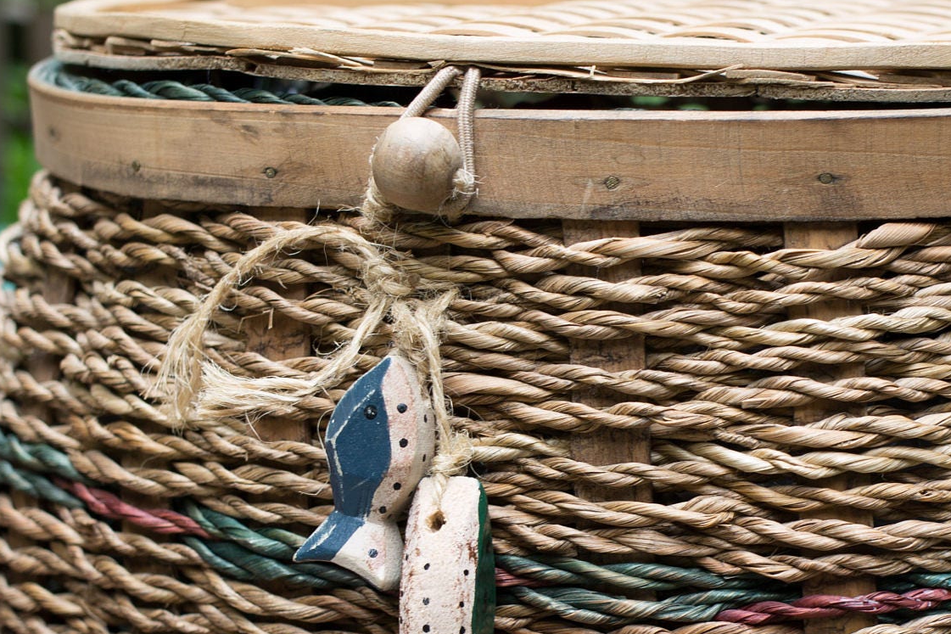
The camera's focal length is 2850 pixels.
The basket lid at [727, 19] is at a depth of 70.4 cm.
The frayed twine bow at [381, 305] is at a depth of 65.4 cm.
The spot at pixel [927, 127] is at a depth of 64.3 cm.
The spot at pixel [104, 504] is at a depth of 70.1 cm.
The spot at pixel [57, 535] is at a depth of 71.4 cm.
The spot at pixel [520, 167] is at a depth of 64.4 cm.
